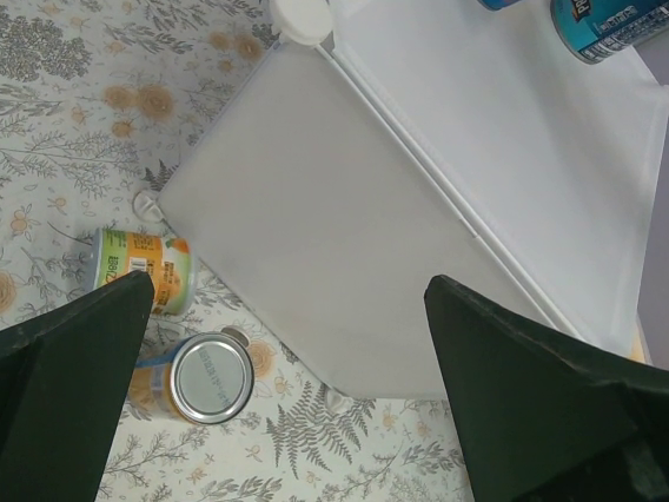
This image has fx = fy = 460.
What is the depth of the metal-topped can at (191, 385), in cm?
31.0
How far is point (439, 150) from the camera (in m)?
0.266
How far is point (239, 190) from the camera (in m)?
0.367
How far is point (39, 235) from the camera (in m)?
0.425
